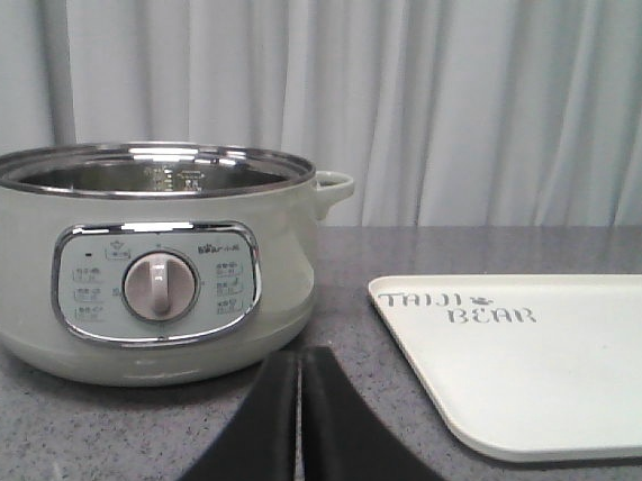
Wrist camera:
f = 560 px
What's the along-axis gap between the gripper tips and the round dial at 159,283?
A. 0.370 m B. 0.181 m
B
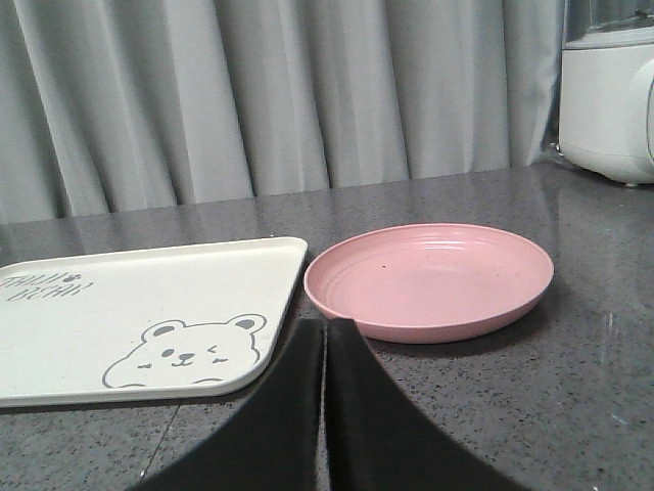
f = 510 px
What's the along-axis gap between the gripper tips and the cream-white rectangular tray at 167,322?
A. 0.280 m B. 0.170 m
A
